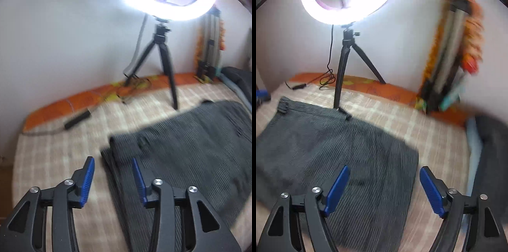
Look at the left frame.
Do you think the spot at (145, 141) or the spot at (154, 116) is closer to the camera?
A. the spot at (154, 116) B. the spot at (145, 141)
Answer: B.
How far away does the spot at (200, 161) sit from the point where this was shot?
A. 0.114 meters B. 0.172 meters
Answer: B.
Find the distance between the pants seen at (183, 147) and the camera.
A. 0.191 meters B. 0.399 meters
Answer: A.
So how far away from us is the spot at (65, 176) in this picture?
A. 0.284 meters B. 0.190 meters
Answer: B.
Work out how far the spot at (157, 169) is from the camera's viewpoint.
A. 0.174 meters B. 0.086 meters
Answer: A.
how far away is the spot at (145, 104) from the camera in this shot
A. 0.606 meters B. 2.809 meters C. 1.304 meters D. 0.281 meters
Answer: D.
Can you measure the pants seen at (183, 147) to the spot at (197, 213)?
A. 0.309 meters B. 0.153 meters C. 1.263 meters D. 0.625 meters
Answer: B.
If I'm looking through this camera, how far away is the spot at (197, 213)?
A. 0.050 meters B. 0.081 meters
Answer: A.
